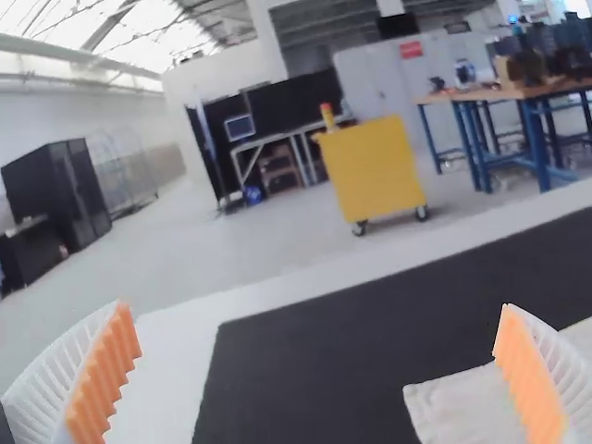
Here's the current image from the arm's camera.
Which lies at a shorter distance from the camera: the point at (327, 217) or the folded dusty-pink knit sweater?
I don't see a folded dusty-pink knit sweater.
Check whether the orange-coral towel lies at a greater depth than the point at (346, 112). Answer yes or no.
I can't find the orange-coral towel in this picture.
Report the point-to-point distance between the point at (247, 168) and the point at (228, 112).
0.90 meters
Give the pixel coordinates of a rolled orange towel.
I don't see a rolled orange towel.
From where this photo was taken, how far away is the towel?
Somewhere near 0.47 meters.
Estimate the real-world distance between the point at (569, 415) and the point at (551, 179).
Best guess: 3.74 meters.
